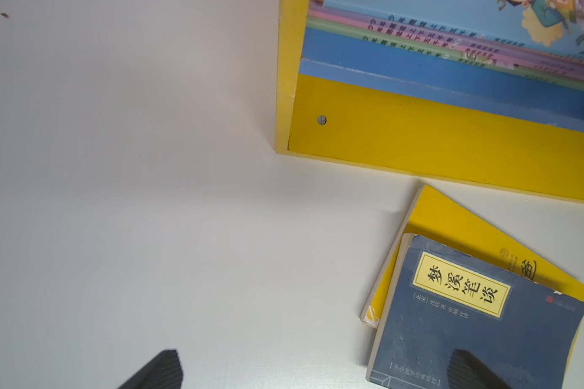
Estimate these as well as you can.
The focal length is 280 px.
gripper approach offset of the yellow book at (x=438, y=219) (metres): 0.191
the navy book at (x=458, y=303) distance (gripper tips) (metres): 0.223
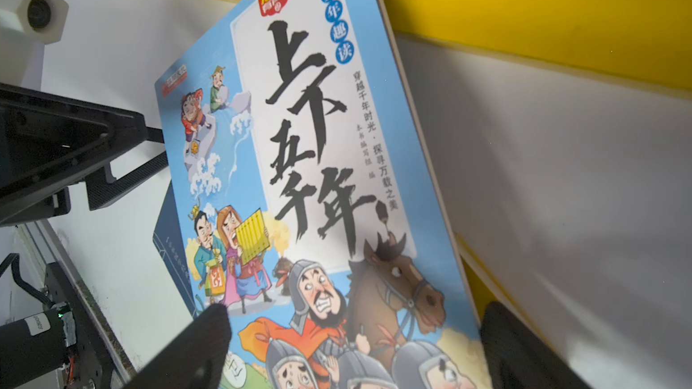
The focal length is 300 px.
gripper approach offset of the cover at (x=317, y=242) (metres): 0.039
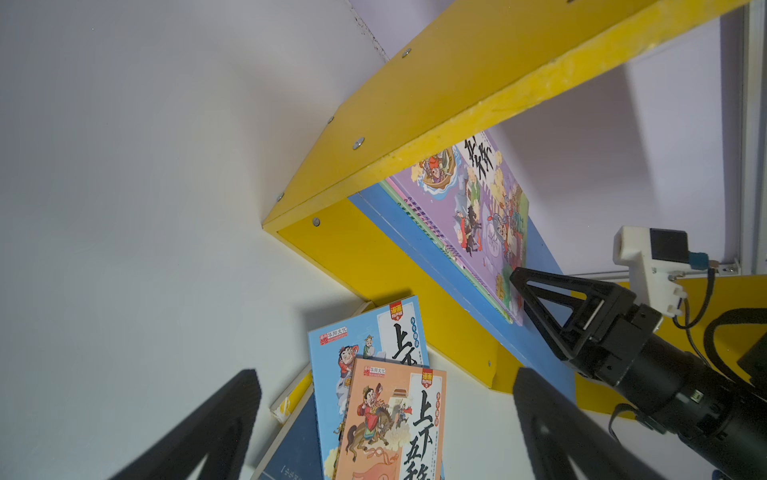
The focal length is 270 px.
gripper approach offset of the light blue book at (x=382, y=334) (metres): 0.178
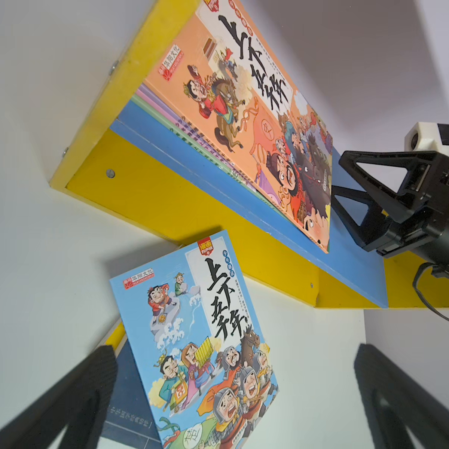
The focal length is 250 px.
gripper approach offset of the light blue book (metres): 0.135
